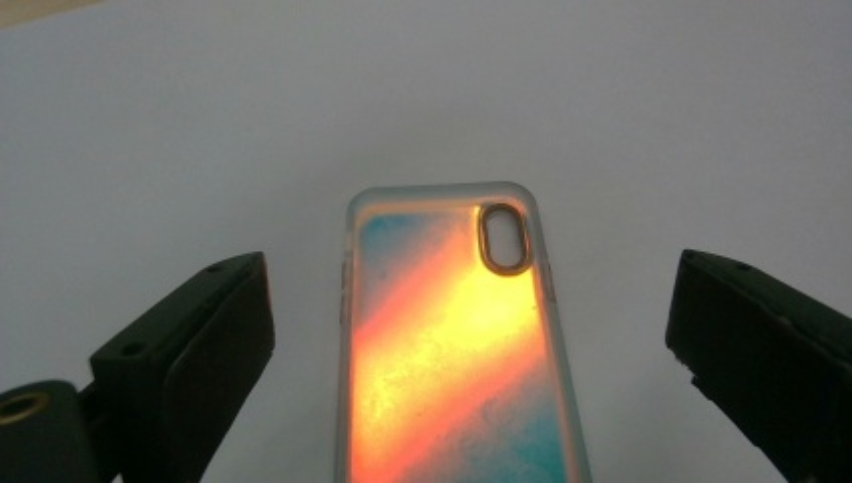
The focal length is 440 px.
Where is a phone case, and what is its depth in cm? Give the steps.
Position in the image: (453, 341)
Edges: (342, 332), (561, 332)
Span in the image = 561 - 342 = 219 px
Actual span ≈ 8.0 cm
Distance = focal length × actual span / span in the image = 440 × 8.0 / 219 = 16.1 cm
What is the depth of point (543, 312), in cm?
16.3
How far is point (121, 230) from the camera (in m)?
0.178
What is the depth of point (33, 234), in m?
0.177
